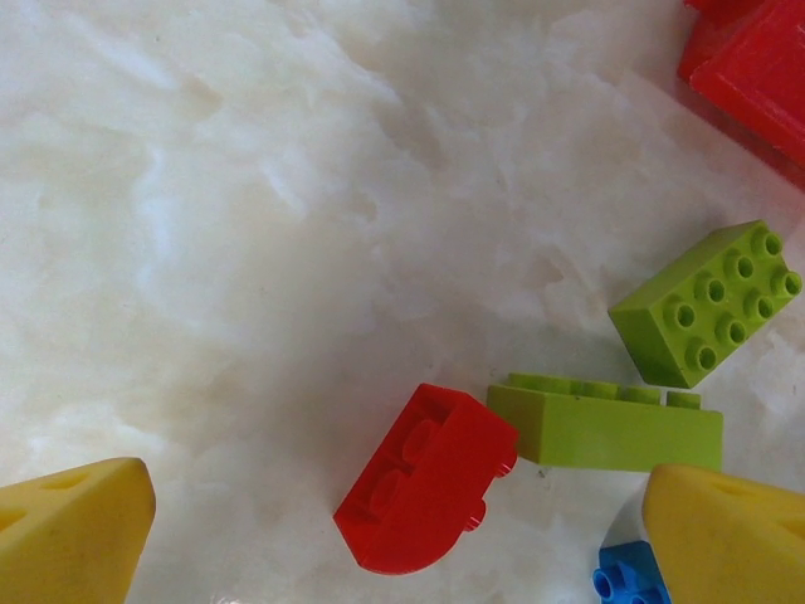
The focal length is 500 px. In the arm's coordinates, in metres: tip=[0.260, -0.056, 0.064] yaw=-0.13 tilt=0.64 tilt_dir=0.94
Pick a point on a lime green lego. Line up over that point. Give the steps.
Lime green lego: pixel (708, 301)
Spot straight below the gripper: (335, 440)
Offset right in the picture ≈ 0.117 m
Offset up in the picture ≈ 0.043 m
Picture right, in the arm's axes = (cos(yaw), sin(yaw)) = (cos(-0.13), sin(-0.13)) = (0.992, -0.130)
Picture up, in the arm's axes = (-sin(yaw), cos(yaw)) = (0.130, 0.992)
Move = offset right × picture right + offset up × picture up = 0.117 × (0.992, -0.130) + 0.043 × (0.130, 0.992) = (0.122, 0.027) m
Goal = tip + move = (0.260, -0.056) + (0.122, 0.027) = (0.382, -0.029) m
Distance to move = √(0.122² + 0.027²) = 0.125 m
Lined up to begin with (within 0.02 m)? 0.125 ≥ 0.02, so no
